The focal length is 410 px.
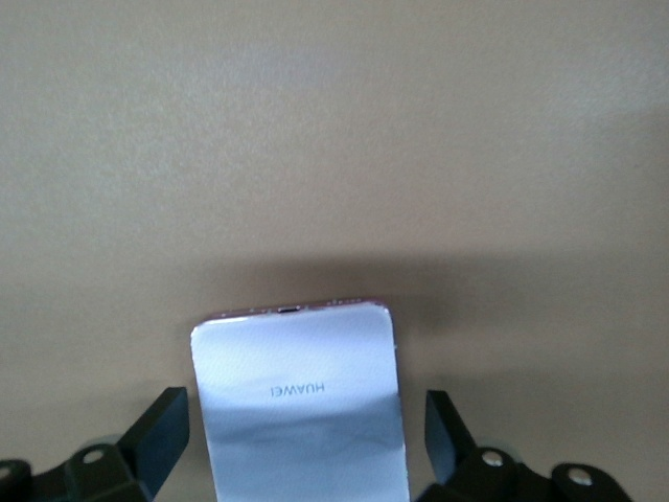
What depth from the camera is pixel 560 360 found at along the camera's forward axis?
172 mm

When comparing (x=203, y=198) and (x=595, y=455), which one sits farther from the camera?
(x=595, y=455)

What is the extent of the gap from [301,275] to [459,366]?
3.02 inches

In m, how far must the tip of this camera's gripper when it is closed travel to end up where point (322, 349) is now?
0.032

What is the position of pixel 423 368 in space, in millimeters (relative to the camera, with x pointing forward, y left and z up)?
(169, -36, -48)

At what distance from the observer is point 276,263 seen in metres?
0.161

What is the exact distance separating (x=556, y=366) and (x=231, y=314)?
0.453 feet

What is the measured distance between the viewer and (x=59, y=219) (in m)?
0.154

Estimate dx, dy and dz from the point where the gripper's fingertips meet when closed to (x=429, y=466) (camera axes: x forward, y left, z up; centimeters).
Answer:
(1.0, -5.1, -3.3)

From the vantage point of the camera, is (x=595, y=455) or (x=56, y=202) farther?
(x=595, y=455)

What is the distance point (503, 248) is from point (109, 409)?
0.569 ft

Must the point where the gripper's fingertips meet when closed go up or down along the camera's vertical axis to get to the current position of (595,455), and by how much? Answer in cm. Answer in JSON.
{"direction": "down", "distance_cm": 3.0}

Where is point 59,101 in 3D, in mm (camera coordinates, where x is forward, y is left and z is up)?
(150, 104, 57)

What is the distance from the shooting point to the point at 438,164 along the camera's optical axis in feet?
0.529

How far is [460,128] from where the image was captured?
0.526 feet

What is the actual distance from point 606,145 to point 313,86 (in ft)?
0.401

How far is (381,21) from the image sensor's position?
0.508 ft

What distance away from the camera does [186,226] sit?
15.7 cm

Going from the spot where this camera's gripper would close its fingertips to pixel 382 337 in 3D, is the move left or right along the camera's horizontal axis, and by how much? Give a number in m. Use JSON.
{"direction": "right", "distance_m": 0.027}

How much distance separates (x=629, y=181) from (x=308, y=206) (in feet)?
0.438

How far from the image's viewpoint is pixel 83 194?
0.154 metres

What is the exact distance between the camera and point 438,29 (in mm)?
156

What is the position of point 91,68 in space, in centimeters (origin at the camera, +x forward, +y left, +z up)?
(15.0, 9.2, 6.9)

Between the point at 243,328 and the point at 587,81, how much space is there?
0.546 feet
